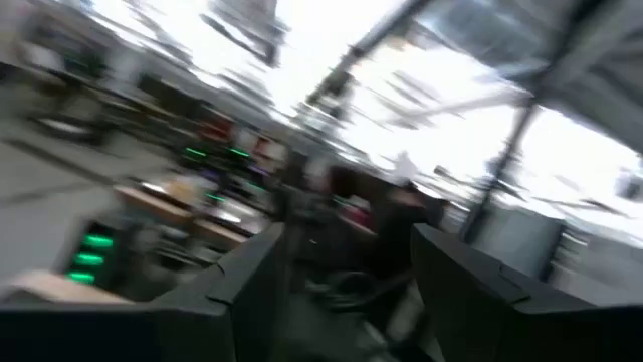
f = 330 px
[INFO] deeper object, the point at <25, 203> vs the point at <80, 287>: the point at <25, 203>
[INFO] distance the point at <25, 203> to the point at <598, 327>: 11.8 ft
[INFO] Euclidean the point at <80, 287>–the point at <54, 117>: 18.2 ft
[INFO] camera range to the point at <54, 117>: 15.8 ft
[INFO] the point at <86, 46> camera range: 15.5 ft
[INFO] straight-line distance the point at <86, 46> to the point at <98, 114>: 3.2 ft
